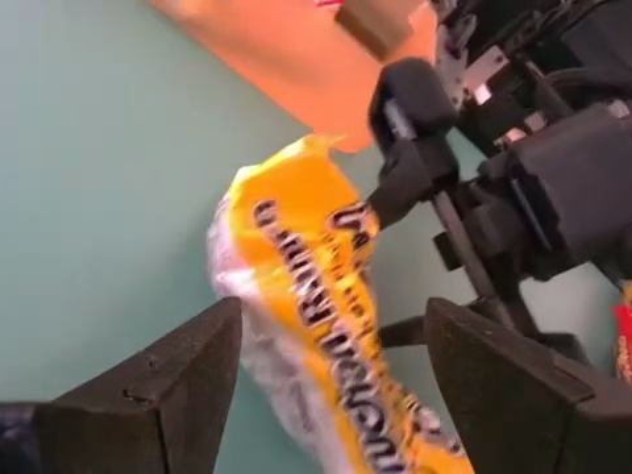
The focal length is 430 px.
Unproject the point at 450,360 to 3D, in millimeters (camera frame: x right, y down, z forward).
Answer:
(29, 26, 93)

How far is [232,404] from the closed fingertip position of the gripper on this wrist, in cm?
7.7

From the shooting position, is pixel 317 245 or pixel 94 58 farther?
pixel 94 58

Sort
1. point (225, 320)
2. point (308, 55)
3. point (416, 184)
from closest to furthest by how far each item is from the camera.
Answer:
1. point (225, 320)
2. point (416, 184)
3. point (308, 55)

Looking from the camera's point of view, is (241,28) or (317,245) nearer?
(317,245)

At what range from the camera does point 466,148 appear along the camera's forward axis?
433 mm

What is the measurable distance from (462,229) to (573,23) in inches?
10.11

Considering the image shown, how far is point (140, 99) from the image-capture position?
0.665 ft

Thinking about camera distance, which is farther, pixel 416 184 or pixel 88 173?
pixel 416 184

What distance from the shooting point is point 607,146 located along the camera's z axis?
15.5cm

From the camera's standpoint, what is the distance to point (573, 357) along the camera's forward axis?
177 mm

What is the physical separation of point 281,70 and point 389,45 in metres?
0.09

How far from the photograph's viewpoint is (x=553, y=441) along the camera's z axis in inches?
2.45

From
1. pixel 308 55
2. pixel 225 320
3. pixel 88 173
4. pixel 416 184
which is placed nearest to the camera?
pixel 225 320

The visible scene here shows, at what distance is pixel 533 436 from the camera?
66mm

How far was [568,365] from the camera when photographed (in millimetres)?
71

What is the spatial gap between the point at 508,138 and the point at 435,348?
0.42m

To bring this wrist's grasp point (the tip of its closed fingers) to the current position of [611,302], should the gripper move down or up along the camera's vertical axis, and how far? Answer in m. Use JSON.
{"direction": "down", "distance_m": 0.050}

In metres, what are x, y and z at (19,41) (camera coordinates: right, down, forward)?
(-0.127, -0.084, 0.176)

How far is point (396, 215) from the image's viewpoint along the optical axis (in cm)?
22.2

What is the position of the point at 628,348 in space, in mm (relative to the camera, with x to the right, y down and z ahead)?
(271, 97, 379)

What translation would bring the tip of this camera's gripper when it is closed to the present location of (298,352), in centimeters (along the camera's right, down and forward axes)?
(-1.1, 1.6, 2.6)

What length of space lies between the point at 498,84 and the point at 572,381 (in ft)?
1.41

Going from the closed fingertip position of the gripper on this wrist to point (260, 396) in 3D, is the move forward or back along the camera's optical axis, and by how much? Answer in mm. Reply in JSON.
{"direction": "forward", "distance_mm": 60}

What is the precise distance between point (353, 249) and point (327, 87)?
0.15m

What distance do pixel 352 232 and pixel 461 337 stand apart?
70mm

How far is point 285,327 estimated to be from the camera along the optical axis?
0.13 metres
